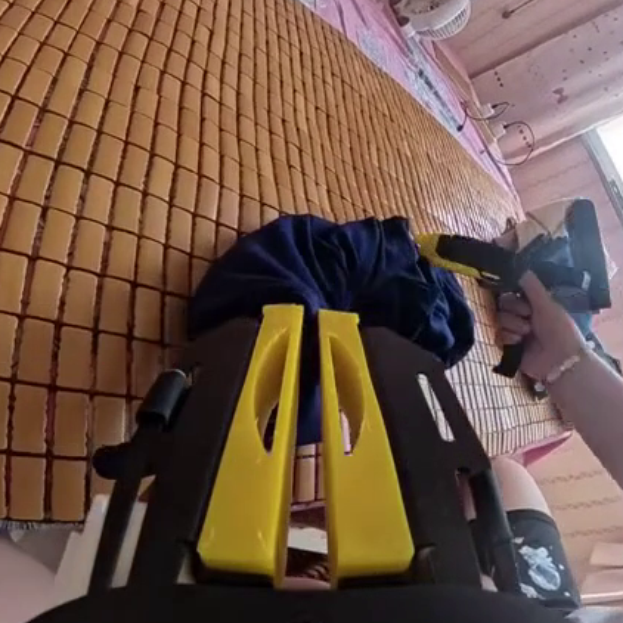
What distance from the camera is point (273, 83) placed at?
0.50m

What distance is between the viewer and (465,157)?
3.522ft

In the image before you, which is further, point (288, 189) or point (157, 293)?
point (288, 189)

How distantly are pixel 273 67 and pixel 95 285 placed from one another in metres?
0.42

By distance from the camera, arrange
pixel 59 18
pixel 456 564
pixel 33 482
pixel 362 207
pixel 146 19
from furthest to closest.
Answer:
pixel 362 207 > pixel 146 19 > pixel 59 18 > pixel 33 482 > pixel 456 564

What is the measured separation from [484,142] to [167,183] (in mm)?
1385

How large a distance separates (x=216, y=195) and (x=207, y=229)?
1.46 inches

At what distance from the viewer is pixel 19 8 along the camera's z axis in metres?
0.25

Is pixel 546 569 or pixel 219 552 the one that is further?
pixel 546 569

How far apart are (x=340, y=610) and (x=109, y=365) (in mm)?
235

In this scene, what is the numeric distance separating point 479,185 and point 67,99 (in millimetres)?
1044

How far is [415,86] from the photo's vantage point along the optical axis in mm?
990

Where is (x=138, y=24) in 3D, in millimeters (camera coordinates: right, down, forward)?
(-182, -296, 349)

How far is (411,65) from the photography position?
103.7 cm

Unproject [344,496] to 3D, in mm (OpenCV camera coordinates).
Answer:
(6, 33, 70)

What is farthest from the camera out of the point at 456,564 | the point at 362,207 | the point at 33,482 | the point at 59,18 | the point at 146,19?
the point at 362,207

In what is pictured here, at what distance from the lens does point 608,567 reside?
1.21 meters

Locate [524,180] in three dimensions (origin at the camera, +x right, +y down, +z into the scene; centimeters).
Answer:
(107.1, -65.6, 186.6)

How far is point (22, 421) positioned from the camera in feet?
0.65

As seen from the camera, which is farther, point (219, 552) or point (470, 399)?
point (470, 399)

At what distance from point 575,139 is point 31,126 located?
2.28 meters

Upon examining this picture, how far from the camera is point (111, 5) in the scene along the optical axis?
33.0 cm

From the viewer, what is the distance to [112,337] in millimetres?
251
